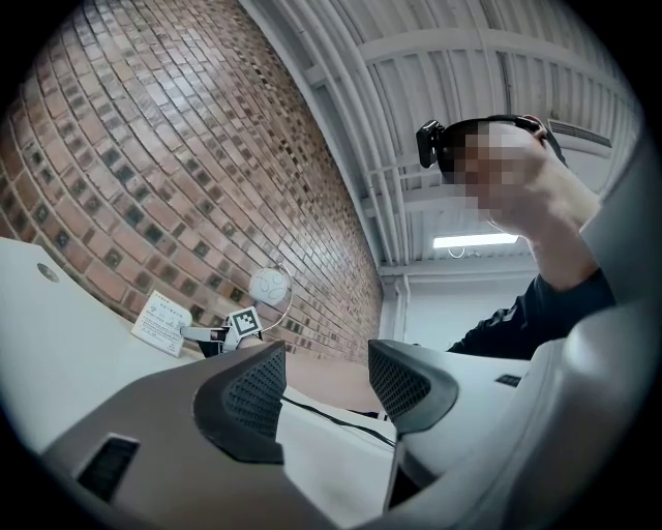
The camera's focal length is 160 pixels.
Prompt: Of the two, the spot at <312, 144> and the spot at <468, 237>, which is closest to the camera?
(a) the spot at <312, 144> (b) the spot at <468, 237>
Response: a

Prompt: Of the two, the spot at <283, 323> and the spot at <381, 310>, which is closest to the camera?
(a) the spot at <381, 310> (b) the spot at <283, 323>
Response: b

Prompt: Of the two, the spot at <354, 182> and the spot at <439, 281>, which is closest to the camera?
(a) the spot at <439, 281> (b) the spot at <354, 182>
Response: b

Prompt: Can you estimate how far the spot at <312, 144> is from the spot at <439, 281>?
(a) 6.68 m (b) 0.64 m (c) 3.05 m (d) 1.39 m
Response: c

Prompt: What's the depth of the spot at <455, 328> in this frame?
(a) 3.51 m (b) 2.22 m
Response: b

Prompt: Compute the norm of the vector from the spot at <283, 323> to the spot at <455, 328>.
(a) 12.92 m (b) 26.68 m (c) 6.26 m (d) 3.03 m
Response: d

